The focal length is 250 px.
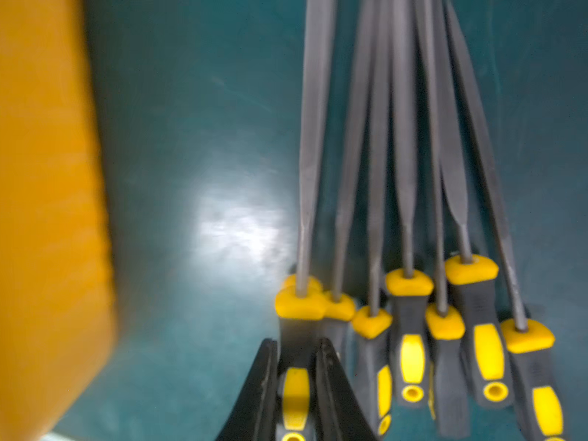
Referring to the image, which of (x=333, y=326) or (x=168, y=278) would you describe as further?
(x=168, y=278)

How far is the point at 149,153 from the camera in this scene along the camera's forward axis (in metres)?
0.110

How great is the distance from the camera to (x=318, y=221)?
0.110 m

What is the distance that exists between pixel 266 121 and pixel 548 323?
0.466 feet

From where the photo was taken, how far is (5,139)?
0.069 metres

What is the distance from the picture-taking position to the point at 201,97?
0.329ft

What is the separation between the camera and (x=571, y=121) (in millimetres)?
88

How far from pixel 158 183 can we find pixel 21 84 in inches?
2.05

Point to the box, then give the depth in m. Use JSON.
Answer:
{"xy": [7, 191], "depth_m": 0.071}

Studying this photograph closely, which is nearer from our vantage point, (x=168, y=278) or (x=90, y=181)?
(x=90, y=181)

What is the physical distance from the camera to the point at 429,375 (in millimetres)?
102

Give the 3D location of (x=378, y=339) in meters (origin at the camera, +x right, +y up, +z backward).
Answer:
(0.033, -0.044, -0.101)

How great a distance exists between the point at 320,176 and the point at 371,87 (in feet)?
0.118

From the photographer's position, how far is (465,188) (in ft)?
0.297

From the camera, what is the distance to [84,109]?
10.0 cm

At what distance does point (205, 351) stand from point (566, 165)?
7.07 inches

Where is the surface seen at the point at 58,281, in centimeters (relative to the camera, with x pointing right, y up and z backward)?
(-9.5, -2.3, -9.5)

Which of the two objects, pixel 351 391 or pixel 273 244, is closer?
pixel 351 391
